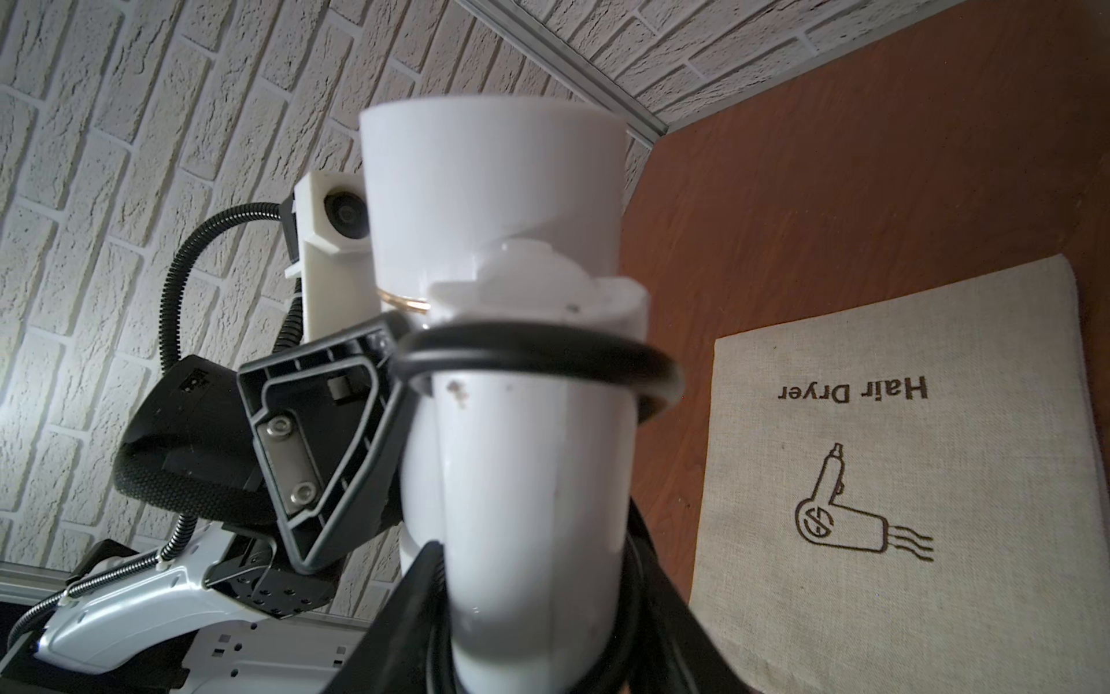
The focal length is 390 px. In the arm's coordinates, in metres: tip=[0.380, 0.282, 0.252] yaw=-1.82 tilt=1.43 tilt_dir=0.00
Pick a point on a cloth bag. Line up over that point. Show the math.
Cloth bag: at (903, 560)
Spot straight below the gripper: (994, 673)
Gap right in the picture ≈ -0.008 m
Gap up in the picture ≈ 0.047 m
Picture right, in the arm's axes = (cos(yaw), sin(yaw)) = (cos(-1.82), sin(-1.82)) = (-0.247, -0.969)
Picture up, in the arm's axes = (-sin(yaw), cos(yaw)) = (0.969, -0.247)
Move = gap right × picture right + gap up × picture up = -0.008 × (-0.247, -0.969) + 0.047 × (0.969, -0.247) = (0.048, -0.004) m
New position = tip + move = (0.380, 0.282) + (0.048, -0.004) = (0.428, 0.278) m
Distance to move = √(0.048² + (-0.004)²) = 0.048 m
Already lined up (within 0.02 m)? 0.048 ≥ 0.02, so no
